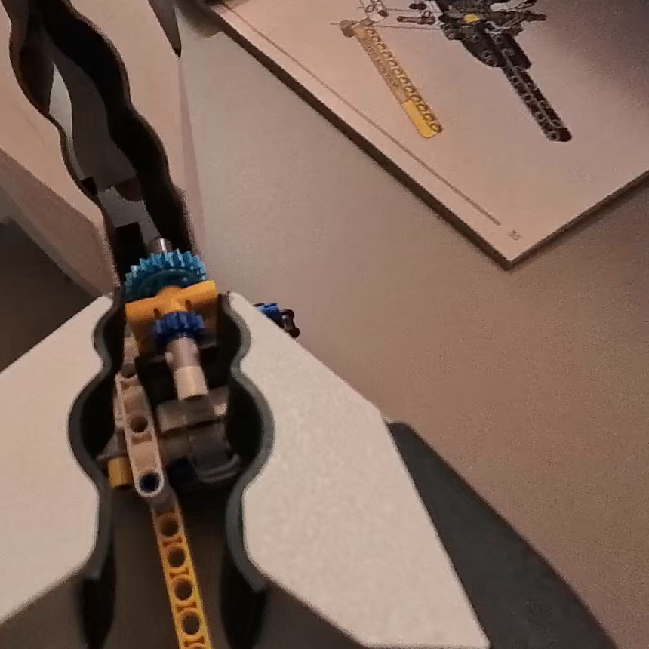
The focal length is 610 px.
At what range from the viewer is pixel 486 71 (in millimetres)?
267

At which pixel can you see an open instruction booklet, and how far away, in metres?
(468, 66), 0.269 metres

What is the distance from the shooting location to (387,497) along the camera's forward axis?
3.30 inches

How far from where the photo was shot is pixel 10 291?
0.213m

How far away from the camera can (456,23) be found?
0.281 metres

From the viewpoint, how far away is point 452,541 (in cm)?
7.9

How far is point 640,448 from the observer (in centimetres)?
19.6

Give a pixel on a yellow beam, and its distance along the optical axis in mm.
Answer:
(190, 615), 146 mm
